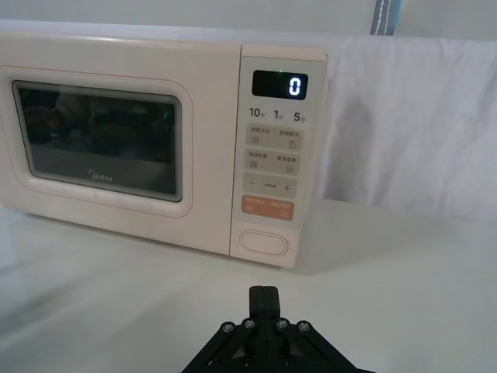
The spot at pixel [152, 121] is 17 centimetres above the table.
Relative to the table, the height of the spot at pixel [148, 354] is 0 centimetres.
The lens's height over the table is 24 centimetres.
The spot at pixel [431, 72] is 24 centimetres above the table.
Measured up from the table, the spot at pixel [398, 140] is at 11 centimetres.
